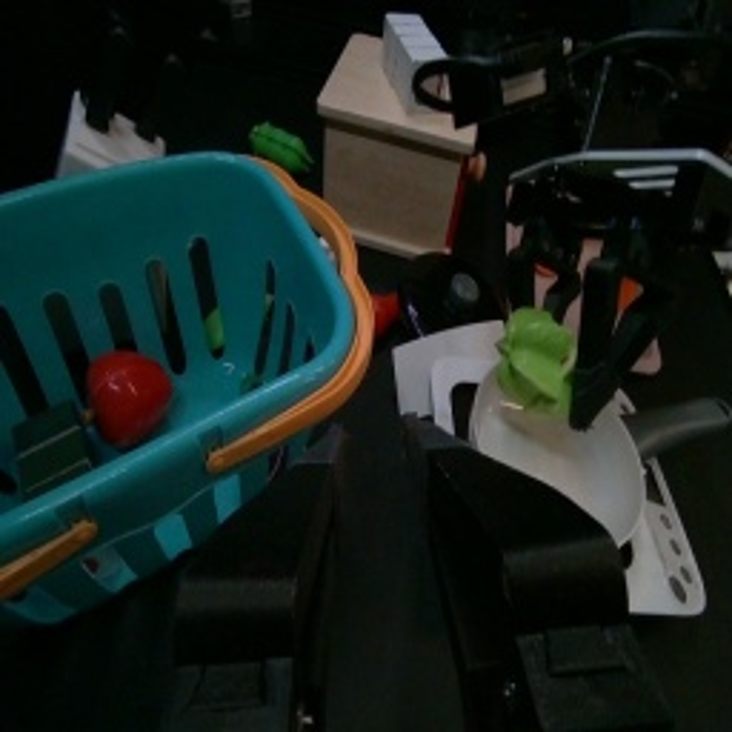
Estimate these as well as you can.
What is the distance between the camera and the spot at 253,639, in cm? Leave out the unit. 6.9
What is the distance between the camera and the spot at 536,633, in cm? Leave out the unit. 7.3
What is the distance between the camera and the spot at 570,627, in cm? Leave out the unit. 7.3
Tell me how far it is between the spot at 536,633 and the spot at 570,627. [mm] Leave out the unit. 6
